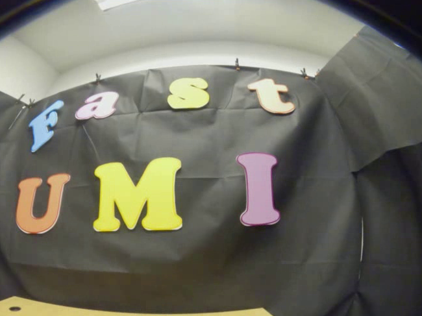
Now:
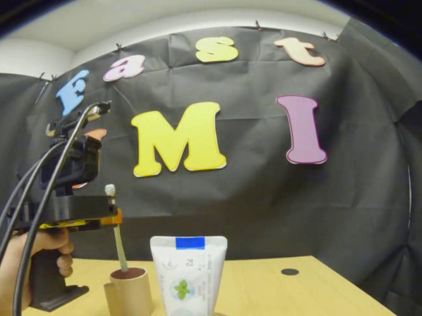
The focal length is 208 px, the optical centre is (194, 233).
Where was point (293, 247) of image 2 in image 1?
[244, 302]
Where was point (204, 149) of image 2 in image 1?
[161, 209]
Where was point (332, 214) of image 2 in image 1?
[282, 270]
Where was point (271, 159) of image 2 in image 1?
[225, 221]
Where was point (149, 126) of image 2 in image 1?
[111, 179]
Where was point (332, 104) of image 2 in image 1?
[293, 158]
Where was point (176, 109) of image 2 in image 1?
[138, 162]
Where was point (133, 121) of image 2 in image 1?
[96, 171]
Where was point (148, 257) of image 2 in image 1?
[105, 308]
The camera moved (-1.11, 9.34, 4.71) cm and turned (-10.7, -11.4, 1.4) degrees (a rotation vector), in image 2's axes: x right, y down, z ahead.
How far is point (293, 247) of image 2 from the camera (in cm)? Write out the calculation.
Match in image 1: (244, 302)
Lens distortion: too large to triangulate
Depth: about 68.0 cm
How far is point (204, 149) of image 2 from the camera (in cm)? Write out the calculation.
Match in image 1: (161, 209)
Lens distortion: too large to triangulate
Depth: about 67.1 cm
